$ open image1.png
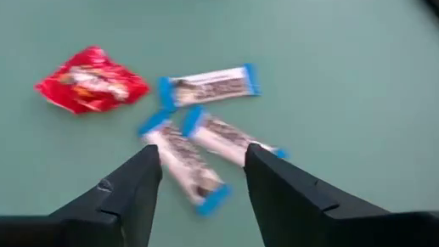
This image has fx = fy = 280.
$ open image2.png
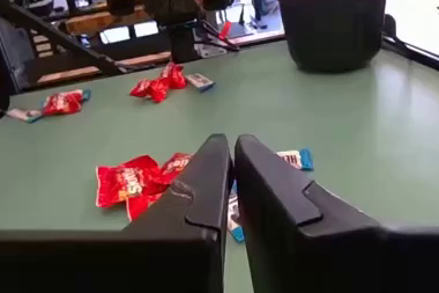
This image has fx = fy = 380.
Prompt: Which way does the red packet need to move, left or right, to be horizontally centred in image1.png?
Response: Right.

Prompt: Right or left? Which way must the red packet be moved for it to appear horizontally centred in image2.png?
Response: Right.

